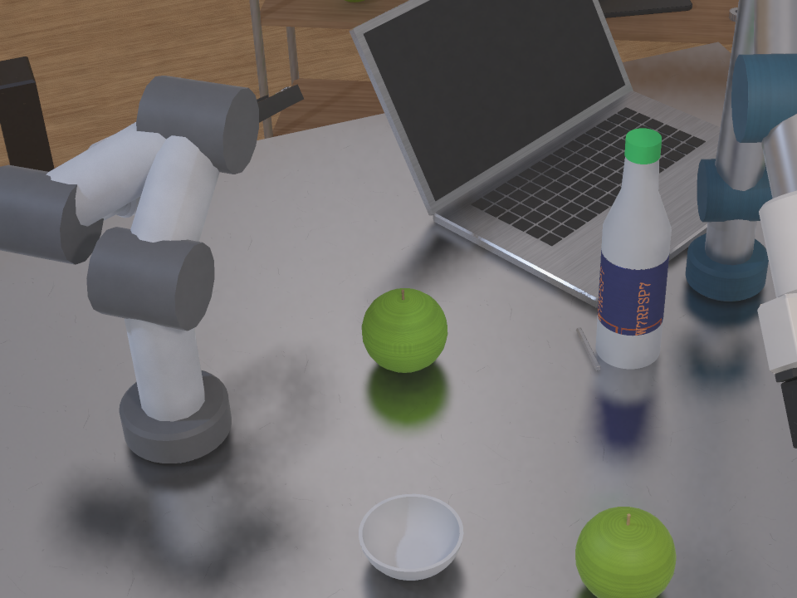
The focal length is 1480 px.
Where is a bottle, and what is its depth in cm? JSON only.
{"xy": [634, 260], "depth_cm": 128.3}
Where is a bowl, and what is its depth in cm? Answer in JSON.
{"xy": [411, 536], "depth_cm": 120.2}
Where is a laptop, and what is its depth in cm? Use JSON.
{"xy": [525, 128], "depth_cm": 162.9}
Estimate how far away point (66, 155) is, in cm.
323.1
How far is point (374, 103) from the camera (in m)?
2.482
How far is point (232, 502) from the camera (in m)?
1.244
